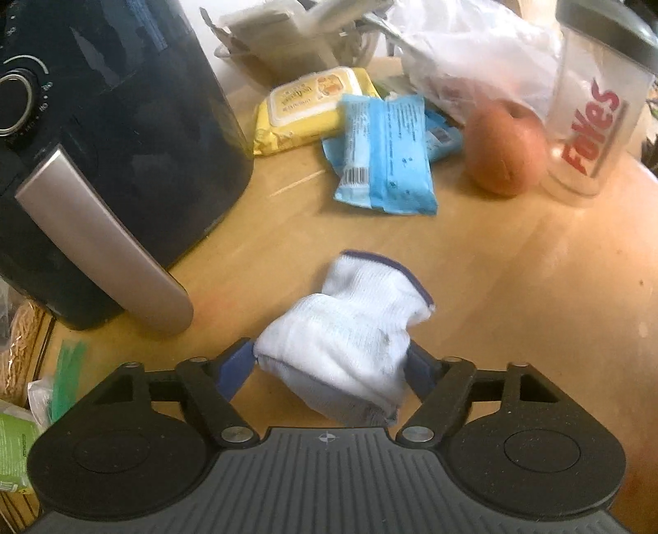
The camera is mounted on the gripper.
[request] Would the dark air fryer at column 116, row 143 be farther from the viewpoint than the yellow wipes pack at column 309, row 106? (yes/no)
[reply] no
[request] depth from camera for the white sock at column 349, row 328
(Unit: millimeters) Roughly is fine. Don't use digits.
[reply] one hundred twenty-six millimetres
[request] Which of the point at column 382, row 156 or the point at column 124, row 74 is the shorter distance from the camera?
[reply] the point at column 124, row 74
